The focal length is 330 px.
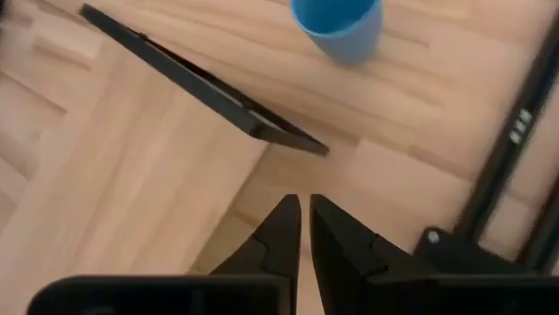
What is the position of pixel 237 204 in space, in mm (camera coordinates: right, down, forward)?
(-51, 57, 398)

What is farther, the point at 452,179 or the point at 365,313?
the point at 452,179

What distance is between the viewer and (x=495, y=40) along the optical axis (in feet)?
1.041

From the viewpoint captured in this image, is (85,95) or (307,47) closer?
(85,95)

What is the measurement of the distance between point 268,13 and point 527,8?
27.8 centimetres

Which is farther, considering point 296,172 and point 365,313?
point 296,172

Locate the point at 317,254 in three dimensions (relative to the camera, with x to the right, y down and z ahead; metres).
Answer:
(0.011, 0.027, 0.092)

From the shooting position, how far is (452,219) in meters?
0.316

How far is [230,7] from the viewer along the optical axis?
432 millimetres

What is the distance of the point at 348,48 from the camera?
0.308 m

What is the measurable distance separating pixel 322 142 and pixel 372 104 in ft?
0.225

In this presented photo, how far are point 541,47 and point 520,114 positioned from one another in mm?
73

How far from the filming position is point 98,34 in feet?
1.698

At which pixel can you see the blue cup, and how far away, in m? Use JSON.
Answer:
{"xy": [338, 9], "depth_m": 0.347}

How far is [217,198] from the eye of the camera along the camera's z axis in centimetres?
29.6

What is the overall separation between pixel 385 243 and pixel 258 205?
1.057 ft

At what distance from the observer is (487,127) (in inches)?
12.30

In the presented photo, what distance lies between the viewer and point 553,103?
294 millimetres
